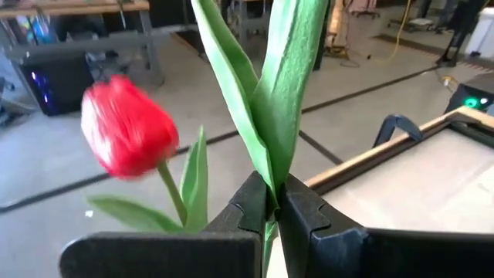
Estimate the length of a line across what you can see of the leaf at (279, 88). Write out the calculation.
Actual size ≈ 1.6 cm
Opposite edges: (258, 84), (303, 94)
Size in pixels = √((303 − 258)² + (94 − 84)²) = 46 px
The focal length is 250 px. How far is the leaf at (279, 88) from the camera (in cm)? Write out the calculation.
Depth = focal length × actual size ÷ size in pixels = 250 × 1.6 ÷ 46 = 8.7 cm
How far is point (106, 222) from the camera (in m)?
1.39
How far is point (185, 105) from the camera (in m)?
2.50
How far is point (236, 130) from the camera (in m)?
2.16
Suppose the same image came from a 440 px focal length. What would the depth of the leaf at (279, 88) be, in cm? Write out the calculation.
Depth = focal length × actual size ÷ size in pixels = 440 × 1.6 ÷ 46 = 15.3 cm
